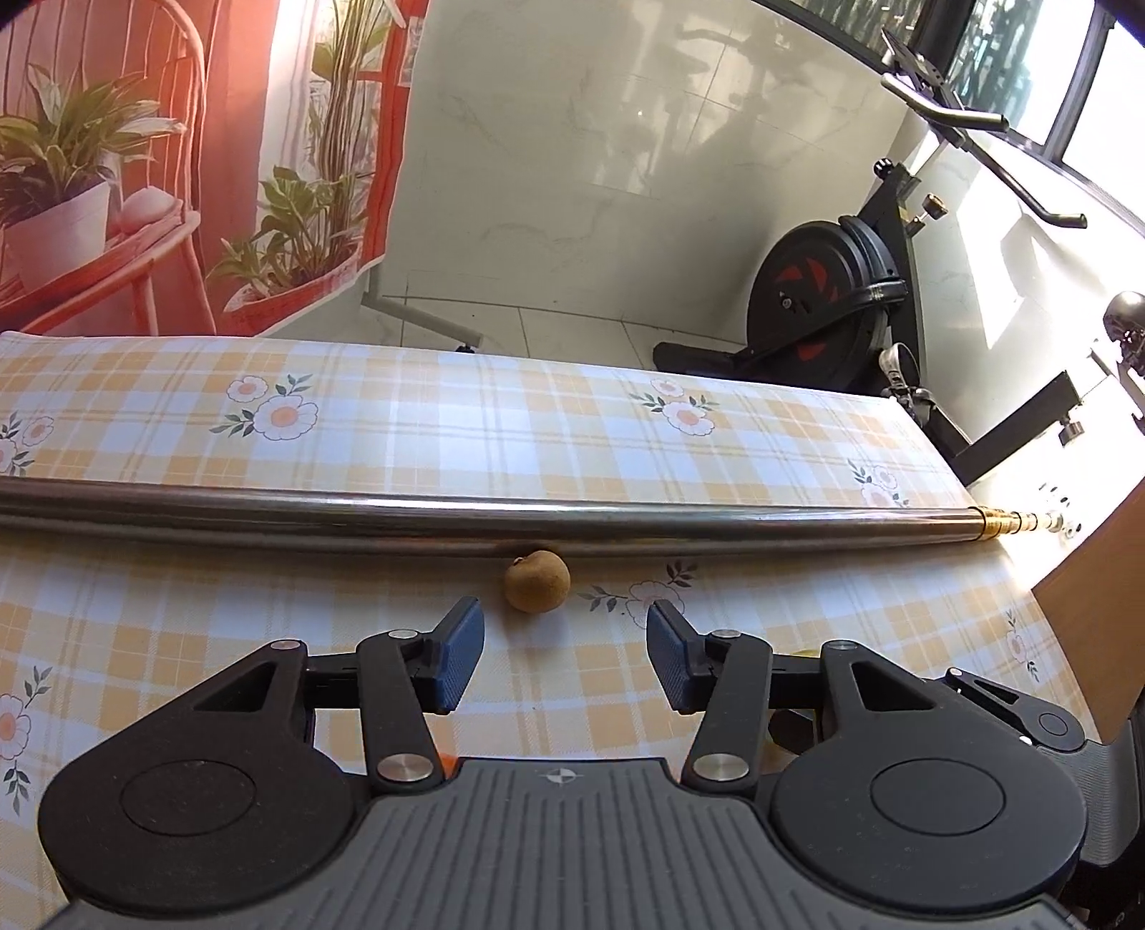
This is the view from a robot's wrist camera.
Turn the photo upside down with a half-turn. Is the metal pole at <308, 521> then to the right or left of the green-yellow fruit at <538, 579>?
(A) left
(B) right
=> B
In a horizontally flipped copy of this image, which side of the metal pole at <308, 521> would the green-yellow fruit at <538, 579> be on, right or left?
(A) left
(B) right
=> A
